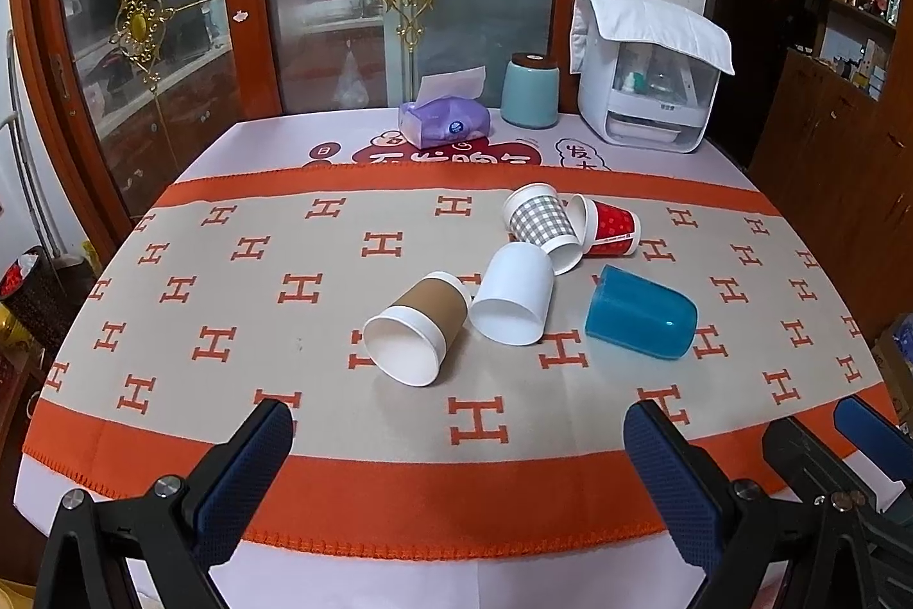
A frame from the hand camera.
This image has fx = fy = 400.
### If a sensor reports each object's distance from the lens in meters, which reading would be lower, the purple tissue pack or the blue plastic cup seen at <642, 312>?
the blue plastic cup

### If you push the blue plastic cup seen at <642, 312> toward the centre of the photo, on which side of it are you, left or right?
right

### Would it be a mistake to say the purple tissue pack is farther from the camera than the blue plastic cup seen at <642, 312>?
no

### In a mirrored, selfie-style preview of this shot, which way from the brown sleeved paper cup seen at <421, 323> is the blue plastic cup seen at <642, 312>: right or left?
left

